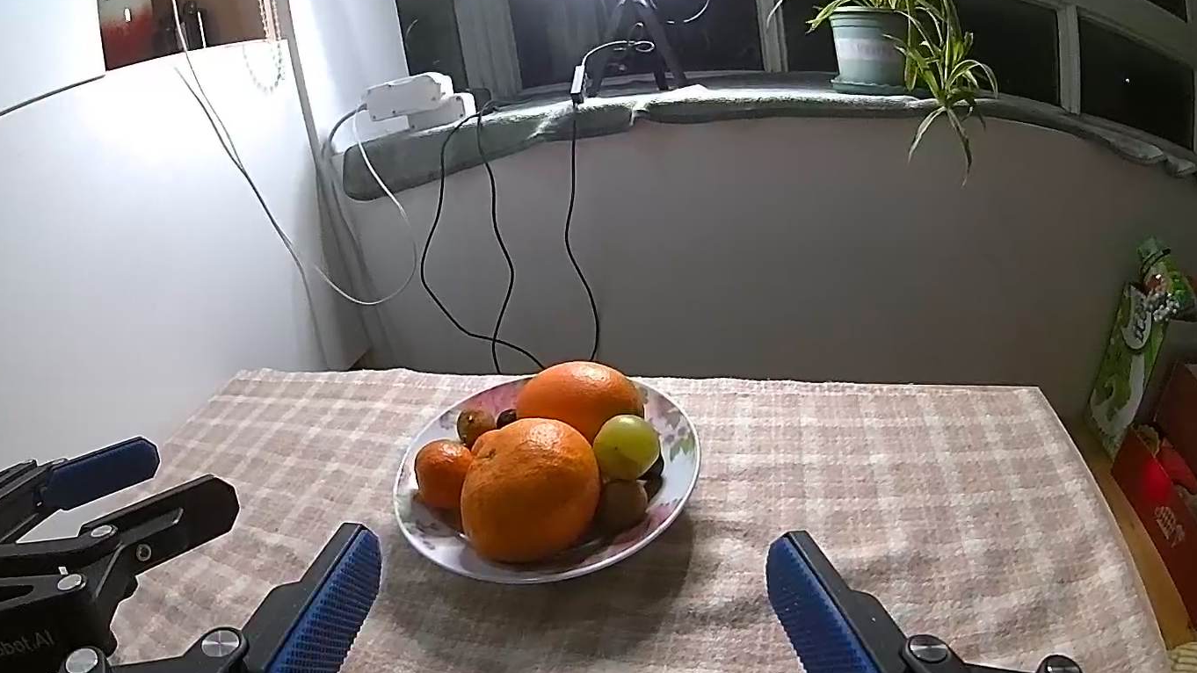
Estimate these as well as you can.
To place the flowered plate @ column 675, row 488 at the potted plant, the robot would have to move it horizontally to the right in the image.
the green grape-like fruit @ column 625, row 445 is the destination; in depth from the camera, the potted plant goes closer
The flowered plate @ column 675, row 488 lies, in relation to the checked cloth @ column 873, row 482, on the left side of it in the image.
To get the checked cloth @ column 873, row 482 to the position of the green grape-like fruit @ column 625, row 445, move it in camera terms 15.6 cm left, 2.9 cm up and 2.3 cm back.
